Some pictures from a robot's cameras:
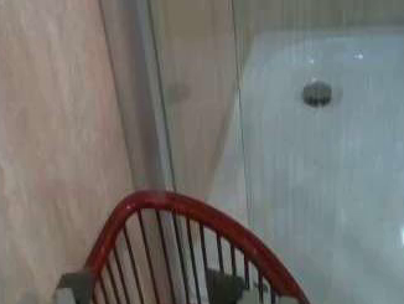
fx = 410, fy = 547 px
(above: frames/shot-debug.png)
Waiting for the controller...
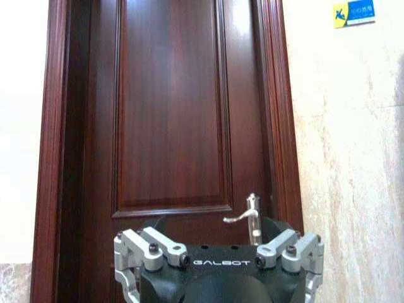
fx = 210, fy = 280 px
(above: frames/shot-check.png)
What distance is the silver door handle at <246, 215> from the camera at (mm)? 630
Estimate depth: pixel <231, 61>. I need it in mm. 744
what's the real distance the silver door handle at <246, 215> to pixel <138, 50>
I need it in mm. 610
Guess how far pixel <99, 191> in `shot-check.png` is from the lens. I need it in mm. 732
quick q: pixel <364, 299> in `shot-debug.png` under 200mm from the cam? no
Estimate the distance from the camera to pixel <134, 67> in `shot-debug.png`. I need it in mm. 395
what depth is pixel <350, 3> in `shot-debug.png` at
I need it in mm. 1118
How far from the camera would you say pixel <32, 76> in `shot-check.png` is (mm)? 736
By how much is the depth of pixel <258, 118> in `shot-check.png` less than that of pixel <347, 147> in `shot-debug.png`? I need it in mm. 238
